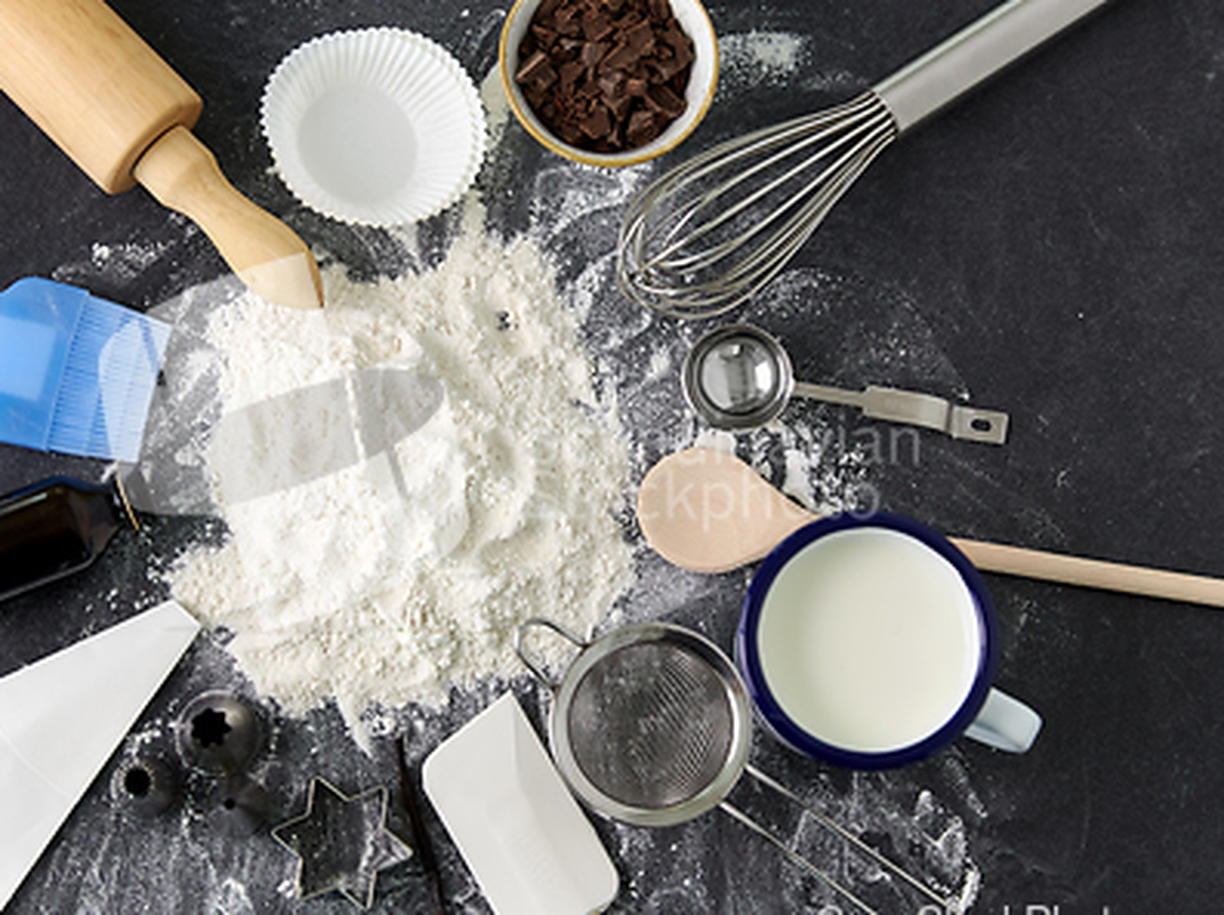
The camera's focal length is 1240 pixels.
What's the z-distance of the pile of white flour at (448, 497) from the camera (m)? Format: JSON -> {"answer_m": 0.390}
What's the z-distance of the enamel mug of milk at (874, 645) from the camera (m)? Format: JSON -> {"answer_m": 0.380}
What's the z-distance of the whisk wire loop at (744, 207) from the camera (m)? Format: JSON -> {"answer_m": 0.415}
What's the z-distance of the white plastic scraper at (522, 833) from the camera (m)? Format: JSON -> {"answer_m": 0.402}
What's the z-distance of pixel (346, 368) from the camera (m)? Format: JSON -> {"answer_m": 0.393}
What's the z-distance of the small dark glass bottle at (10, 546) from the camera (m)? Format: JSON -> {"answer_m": 0.394}
